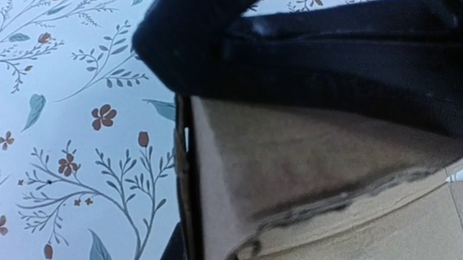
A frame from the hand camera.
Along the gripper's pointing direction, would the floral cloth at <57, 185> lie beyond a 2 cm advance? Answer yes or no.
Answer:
yes
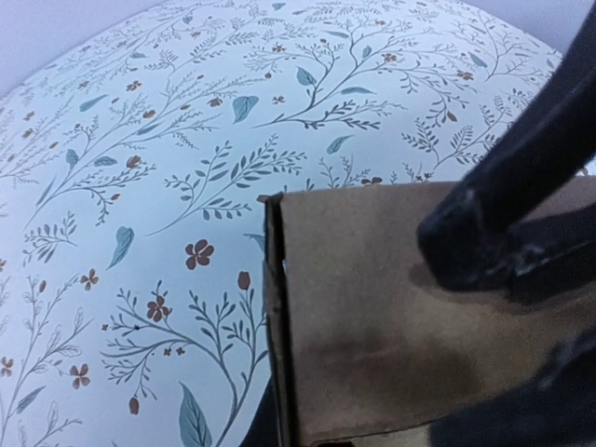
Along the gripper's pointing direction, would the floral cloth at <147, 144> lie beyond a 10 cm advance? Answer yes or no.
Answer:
yes
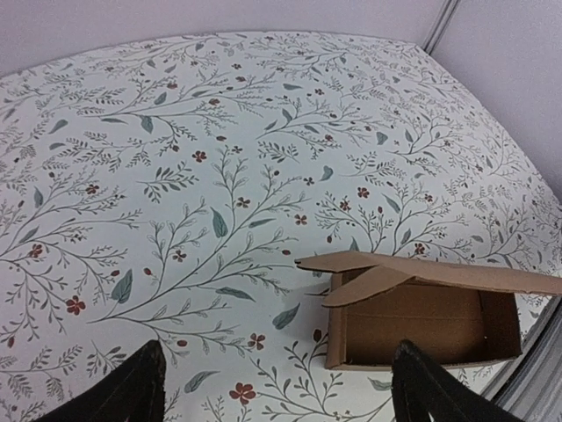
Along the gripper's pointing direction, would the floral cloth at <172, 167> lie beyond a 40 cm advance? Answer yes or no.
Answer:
no
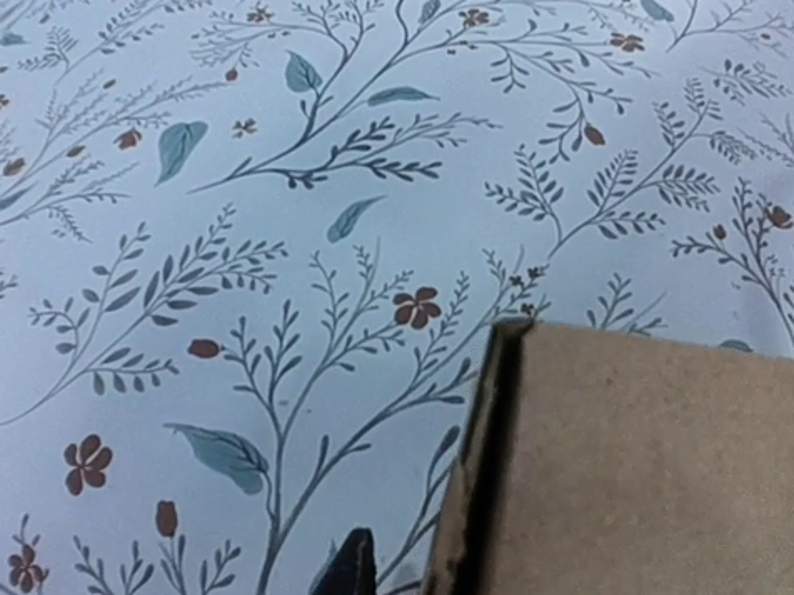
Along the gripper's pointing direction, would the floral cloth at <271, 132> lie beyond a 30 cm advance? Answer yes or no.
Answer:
no
